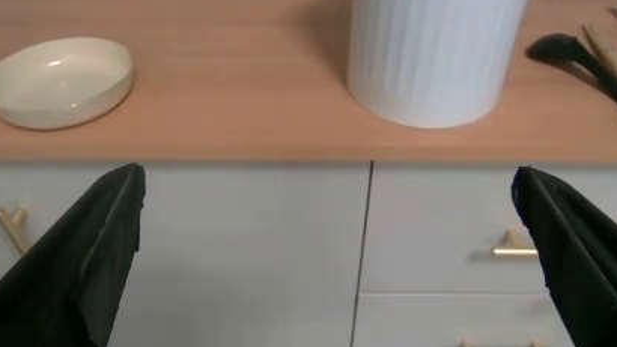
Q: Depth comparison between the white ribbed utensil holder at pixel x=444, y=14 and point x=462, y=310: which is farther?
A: point x=462, y=310
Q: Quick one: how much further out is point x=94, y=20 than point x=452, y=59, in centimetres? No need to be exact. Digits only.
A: 17
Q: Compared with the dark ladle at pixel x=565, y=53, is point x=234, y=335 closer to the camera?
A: no
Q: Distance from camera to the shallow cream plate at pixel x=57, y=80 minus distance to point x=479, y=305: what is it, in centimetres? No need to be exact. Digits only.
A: -14
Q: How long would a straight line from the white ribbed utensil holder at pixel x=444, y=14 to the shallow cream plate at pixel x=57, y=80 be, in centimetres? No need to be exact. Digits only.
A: 33
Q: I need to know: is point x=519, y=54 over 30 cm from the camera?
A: yes
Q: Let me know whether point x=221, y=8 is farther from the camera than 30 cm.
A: yes
